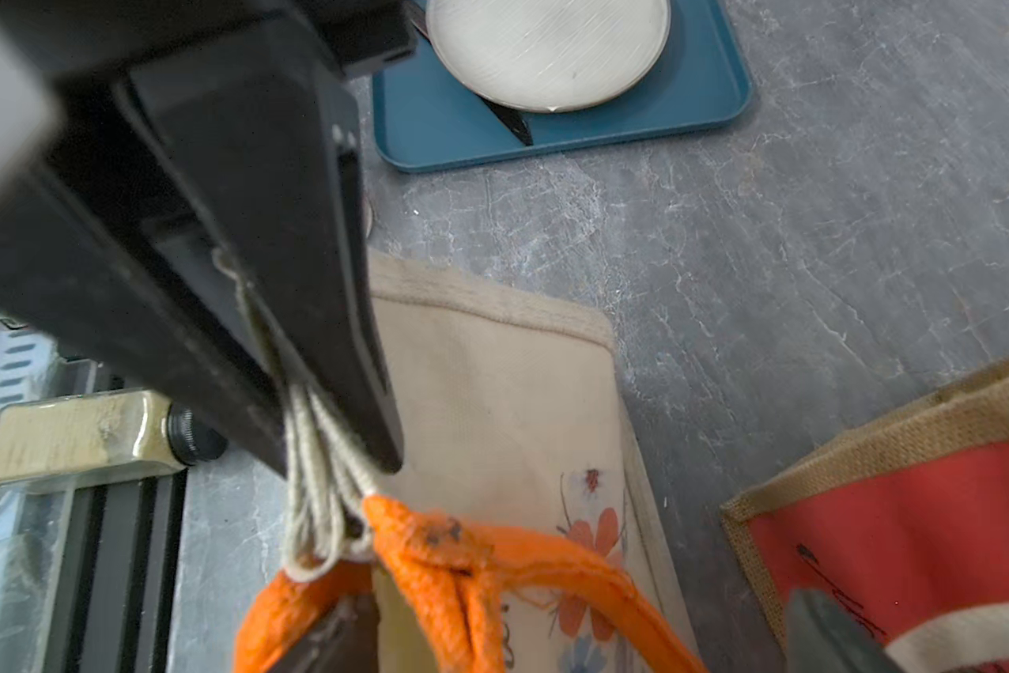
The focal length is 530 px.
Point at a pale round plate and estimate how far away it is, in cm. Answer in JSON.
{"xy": [547, 5], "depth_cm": 46.5}
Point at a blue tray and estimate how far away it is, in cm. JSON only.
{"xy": [436, 127], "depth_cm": 42.9}
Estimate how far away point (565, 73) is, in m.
0.439
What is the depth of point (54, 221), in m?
0.066
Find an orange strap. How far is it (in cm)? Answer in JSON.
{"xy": [452, 562], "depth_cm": 8.6}
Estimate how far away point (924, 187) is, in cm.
41.6
